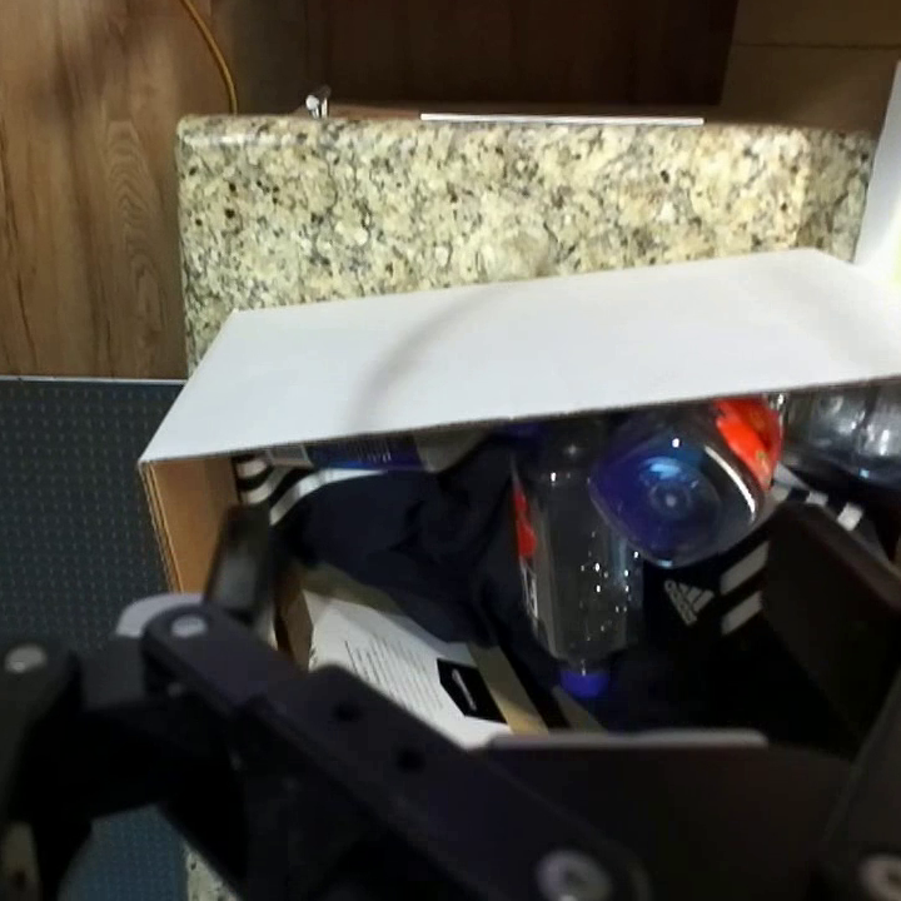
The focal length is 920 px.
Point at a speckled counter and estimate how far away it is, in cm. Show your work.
Position in the image: (523, 200)
Endpoints: (181, 245), (861, 211)
Span in pixels = √((861 - 181)² + (245 - 211)²) = 681 px
Actual span ≈ 44.7 cm
Depth = focal length · actual span / span in pixels = 920 · 44.7 / 681 = 60.4 cm
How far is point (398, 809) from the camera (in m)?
0.08
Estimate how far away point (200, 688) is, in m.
0.10
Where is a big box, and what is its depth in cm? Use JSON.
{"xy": [547, 362], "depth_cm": 43.9}
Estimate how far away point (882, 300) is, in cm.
47.2
